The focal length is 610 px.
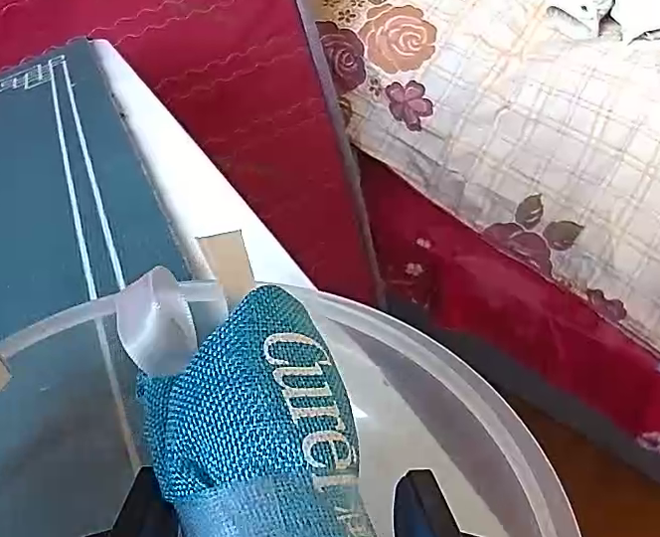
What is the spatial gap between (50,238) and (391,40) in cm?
75.3

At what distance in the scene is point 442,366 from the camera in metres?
0.18

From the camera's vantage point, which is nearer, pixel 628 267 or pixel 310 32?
pixel 628 267

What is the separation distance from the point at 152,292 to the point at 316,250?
2.862 feet

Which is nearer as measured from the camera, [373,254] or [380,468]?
[380,468]

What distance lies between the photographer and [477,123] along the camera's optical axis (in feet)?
2.87

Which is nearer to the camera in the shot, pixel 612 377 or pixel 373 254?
pixel 612 377

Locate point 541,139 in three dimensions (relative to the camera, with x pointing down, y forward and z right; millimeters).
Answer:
(-183, 816, 296)

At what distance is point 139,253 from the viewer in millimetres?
298

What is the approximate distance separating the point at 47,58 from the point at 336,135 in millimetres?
463

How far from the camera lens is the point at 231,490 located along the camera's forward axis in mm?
98

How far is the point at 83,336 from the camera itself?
21.3cm

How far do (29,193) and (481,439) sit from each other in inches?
13.14

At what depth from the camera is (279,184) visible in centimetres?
92.2

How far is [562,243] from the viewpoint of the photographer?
2.698 ft

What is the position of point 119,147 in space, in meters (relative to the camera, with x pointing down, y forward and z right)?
(-0.084, 0.396, -0.141)

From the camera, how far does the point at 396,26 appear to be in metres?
0.94

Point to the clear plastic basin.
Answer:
[479, 405]
